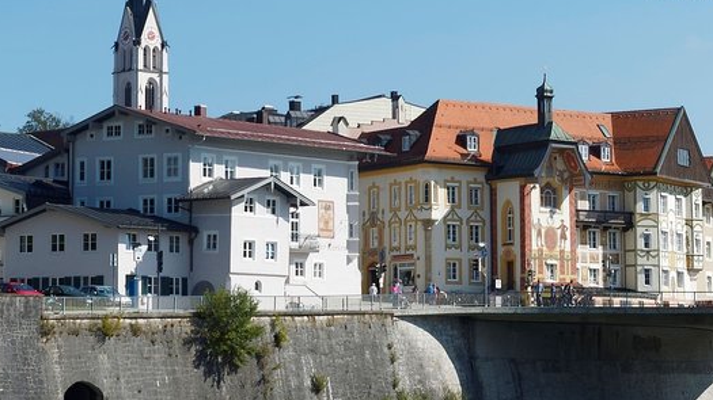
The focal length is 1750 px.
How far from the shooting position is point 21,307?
68.2m

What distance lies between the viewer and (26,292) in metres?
71.8

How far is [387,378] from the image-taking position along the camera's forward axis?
261 ft

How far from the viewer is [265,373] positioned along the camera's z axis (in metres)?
74.9

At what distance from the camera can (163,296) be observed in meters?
77.8

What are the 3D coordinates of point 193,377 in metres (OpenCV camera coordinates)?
(-6.75, 7.36, 72.51)

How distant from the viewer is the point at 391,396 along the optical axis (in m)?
79.3

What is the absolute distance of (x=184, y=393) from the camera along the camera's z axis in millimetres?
71943

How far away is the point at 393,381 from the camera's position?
79677mm

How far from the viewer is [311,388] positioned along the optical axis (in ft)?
250
